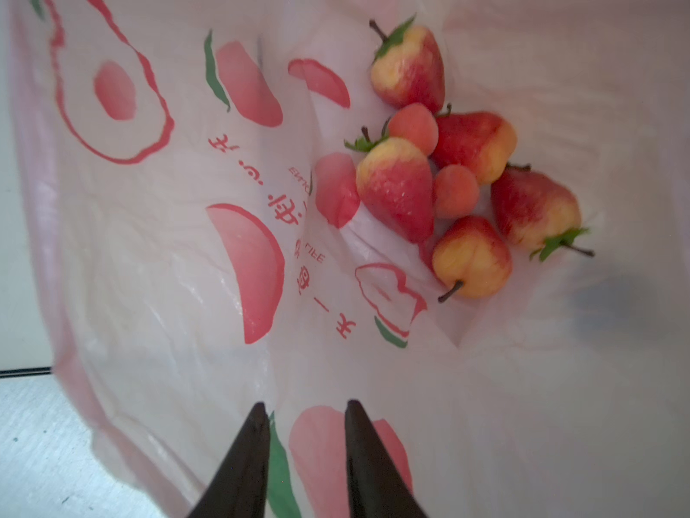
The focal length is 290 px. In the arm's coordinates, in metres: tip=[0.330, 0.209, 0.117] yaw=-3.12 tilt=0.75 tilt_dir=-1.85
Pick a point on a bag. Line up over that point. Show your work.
Bag: at (552, 425)
Spot straight below the gripper: (262, 372)
Offset right in the picture ~ 0.241 m
Offset up in the picture ~ -0.048 m
Picture right, in the arm's axes = (cos(yaw), sin(yaw)) = (cos(-3.12), sin(-3.12)) = (-1.000, -0.022)
Picture up, in the arm's axes = (-sin(yaw), cos(yaw)) = (0.022, -1.000)
Move = offset right * picture right + offset up * picture up = 0.241 * (-1.000, -0.022) + (-0.048) * (0.022, -1.000) = (-0.242, 0.043) m
Goal = tip + move = (0.330, 0.209) + (-0.242, 0.043) = (0.088, 0.252) m
Length of the move = sqrt((-0.242)**2 + 0.043**2) = 0.246 m
Lined up before moving (within 0.02 m)? 0.246 >= 0.02, so no
